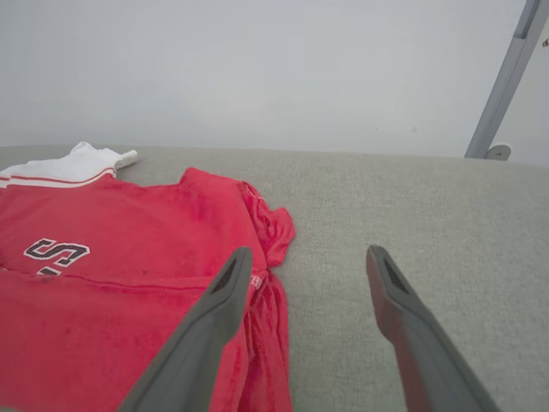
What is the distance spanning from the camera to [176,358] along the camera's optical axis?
0.217ft

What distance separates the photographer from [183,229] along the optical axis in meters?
0.282

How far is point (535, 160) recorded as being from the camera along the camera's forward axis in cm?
48.6

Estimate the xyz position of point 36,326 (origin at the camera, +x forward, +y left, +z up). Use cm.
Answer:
(22.8, 18.3, -9.3)

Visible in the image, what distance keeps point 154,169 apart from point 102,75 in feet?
0.897

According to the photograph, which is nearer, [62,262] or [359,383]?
[359,383]

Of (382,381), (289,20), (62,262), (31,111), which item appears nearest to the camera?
(382,381)

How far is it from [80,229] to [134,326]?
5.38 inches

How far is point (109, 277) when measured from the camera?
0.828ft

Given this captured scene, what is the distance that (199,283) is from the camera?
0.228 meters

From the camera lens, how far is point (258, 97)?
0.492 meters

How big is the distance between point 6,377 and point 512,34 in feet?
2.117

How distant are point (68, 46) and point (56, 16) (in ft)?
0.149

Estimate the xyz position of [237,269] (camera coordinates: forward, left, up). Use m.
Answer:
(0.094, 0.012, -0.021)

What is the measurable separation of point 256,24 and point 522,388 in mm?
494

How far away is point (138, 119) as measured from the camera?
573mm

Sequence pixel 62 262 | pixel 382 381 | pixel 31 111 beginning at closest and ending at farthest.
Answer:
pixel 382 381 < pixel 62 262 < pixel 31 111

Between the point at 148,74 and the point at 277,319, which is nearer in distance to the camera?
the point at 277,319

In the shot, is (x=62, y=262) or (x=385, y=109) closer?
(x=62, y=262)

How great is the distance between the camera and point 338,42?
1.322 ft

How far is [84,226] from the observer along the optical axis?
301 mm

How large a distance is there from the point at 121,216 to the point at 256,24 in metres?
0.322

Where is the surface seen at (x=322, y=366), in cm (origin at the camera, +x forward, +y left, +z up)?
(19.0, -3.3, -11.0)
